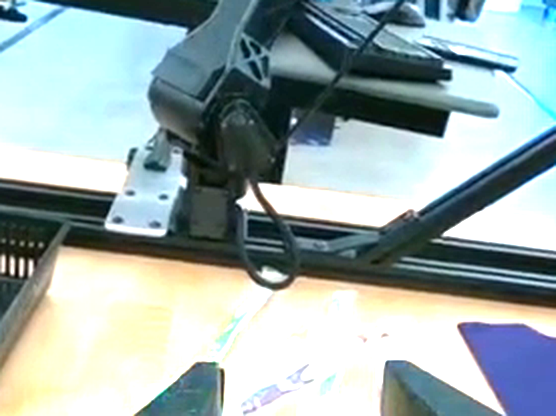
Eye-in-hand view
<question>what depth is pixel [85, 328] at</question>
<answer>42.7 centimetres or so.</answer>
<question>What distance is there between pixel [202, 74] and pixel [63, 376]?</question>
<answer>It's about 22.9 centimetres.</answer>
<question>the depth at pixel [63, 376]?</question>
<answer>It's about 38.3 centimetres away.</answer>
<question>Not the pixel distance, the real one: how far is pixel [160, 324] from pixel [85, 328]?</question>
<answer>Looks like 5.1 centimetres.</answer>
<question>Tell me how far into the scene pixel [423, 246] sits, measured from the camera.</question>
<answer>Somewhere near 52.8 centimetres.</answer>
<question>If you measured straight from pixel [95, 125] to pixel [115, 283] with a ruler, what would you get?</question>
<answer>Around 253.7 centimetres, point to point.</answer>
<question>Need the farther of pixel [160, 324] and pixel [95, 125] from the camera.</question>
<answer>Pixel [95, 125] is more distant.</answer>
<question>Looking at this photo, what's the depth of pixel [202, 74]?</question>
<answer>It's 47.2 centimetres away.</answer>
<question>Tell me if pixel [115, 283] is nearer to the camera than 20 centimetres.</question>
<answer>no</answer>
